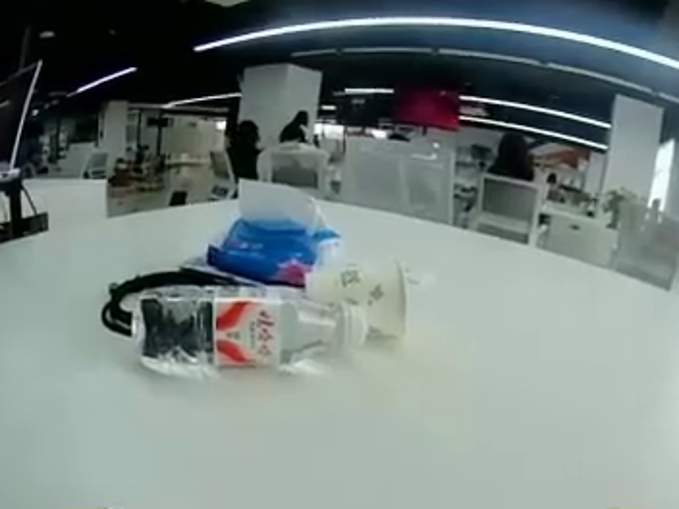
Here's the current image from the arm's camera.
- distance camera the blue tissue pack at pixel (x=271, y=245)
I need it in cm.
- The depth is 44.0 centimeters.
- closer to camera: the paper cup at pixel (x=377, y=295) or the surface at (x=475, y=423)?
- The surface at (x=475, y=423) sits closer.
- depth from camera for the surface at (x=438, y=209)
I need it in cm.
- The depth is 162.4 centimeters.
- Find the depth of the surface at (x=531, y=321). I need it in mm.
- Estimated at 457 millimeters.
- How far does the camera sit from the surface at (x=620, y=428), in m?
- It's about 0.244 meters away.
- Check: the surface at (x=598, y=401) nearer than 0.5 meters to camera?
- yes
